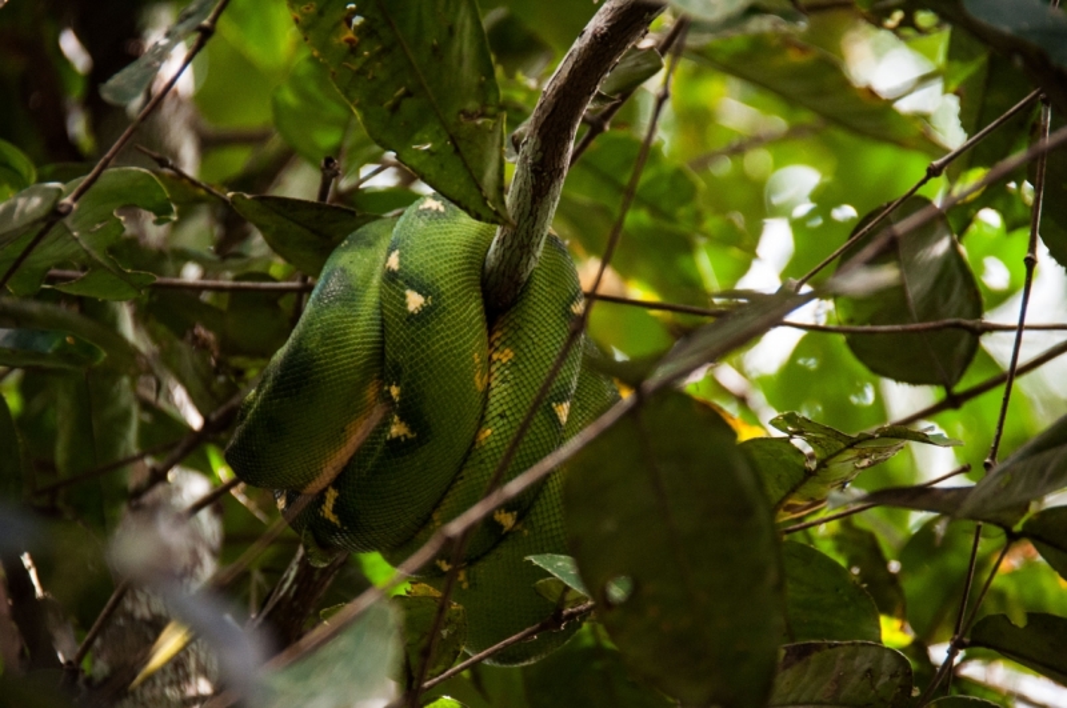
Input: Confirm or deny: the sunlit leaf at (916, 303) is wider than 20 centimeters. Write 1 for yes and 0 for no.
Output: 0
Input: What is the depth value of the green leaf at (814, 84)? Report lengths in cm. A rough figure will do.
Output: Approximately 82 centimeters.
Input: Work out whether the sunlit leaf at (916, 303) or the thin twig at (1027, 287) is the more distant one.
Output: The more distant is the sunlit leaf.
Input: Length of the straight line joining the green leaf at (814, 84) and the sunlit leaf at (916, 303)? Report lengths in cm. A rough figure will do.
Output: It's about 18 centimeters.
